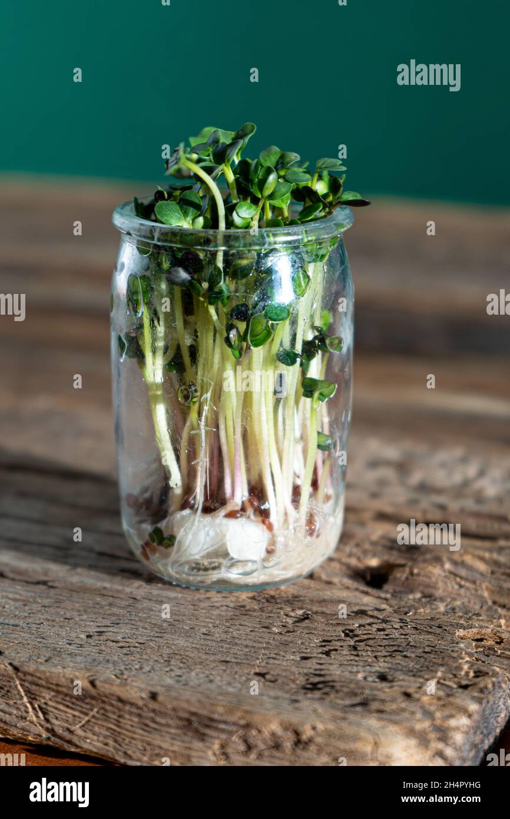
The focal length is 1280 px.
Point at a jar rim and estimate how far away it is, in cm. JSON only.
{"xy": [229, 236], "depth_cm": 30.2}
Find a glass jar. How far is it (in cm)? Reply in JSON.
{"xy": [232, 399], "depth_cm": 31.6}
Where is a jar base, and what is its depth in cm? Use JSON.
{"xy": [242, 564], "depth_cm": 32.5}
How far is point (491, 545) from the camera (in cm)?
35.8
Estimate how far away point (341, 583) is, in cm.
34.0
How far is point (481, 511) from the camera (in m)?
0.378
